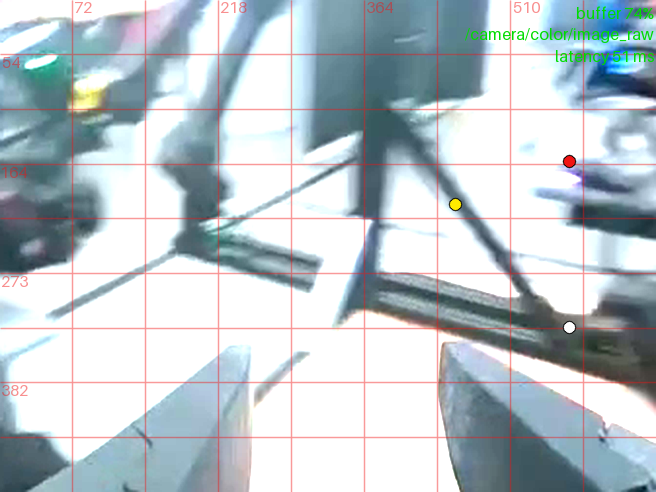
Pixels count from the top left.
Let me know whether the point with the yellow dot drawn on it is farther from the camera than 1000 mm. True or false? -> false
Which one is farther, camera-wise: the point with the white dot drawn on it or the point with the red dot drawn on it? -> Comparing the point with the red dot drawn on it and the point with the white dot drawn on it, the more distant object is the point with the red dot drawn on it.
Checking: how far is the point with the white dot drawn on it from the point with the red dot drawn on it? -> A straight line from the point with the white dot drawn on it to the point with the red dot drawn on it would be 470 mm long.
